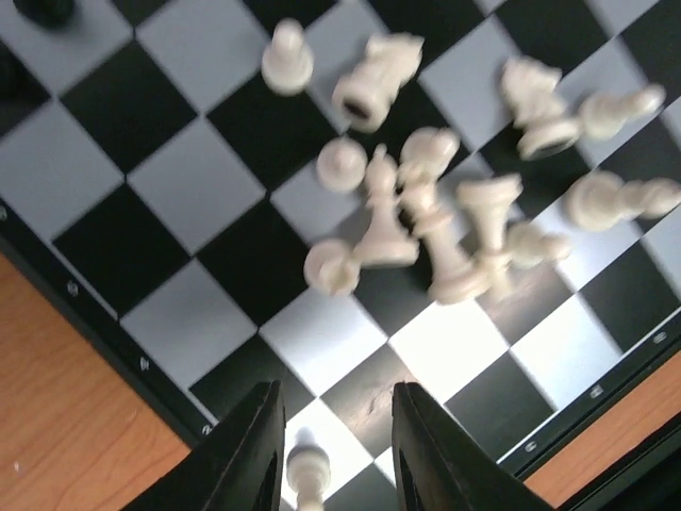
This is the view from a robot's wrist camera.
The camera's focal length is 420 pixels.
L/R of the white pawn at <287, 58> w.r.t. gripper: Left
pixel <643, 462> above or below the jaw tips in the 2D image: Below
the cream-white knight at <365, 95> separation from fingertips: 9 cm
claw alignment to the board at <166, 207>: Left 6 cm; up 3 cm
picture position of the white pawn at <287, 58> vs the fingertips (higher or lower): Higher
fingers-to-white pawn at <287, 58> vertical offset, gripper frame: Up 7 cm
